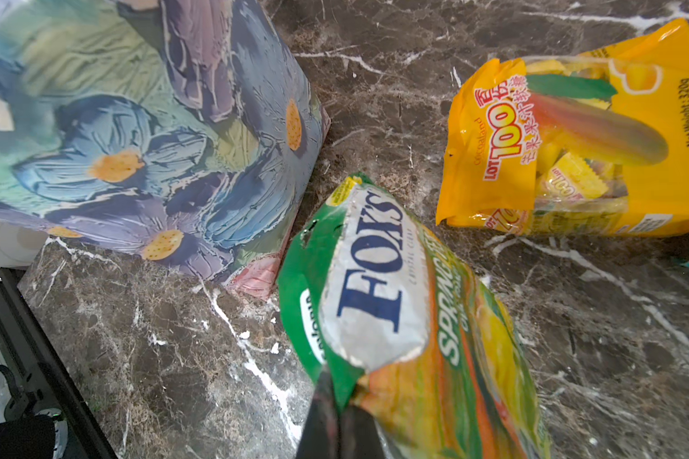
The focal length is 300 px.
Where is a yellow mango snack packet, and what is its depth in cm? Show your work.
Pixel: (589, 137)
Edges: (560, 57), (588, 232)
Span in the image = sqrt((588 - 560)^2 + (232 - 57)^2) = 177 px
Actual span: about 12.3 cm
Distance = focal length * actual span / span in the image = 300 * 12.3 / 177 = 20.8 cm
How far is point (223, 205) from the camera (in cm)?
20.1
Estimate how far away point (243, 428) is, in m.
0.289
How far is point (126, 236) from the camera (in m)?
0.170
